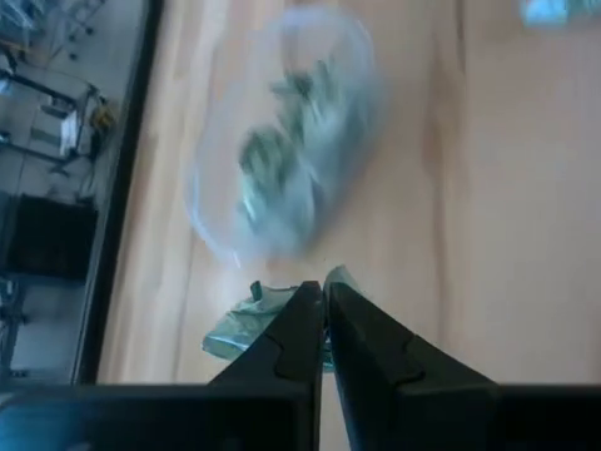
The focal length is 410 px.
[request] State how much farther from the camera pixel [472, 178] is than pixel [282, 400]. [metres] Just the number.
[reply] 0.155
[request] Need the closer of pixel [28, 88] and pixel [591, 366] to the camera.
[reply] pixel [591, 366]
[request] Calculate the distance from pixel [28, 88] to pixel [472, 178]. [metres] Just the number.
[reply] 3.936
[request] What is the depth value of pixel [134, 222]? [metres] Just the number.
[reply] 0.413
